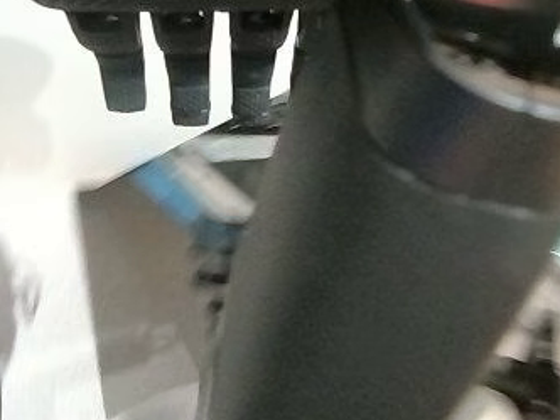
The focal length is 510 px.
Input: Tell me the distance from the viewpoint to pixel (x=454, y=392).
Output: Around 8.7 centimeters.
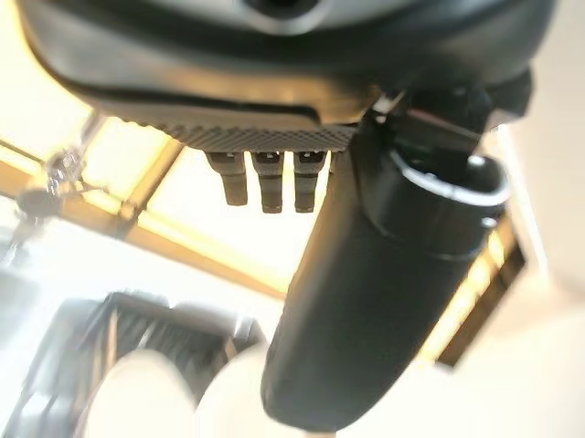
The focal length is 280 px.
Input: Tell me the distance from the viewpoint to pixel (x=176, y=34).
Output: Around 3.9 centimeters.
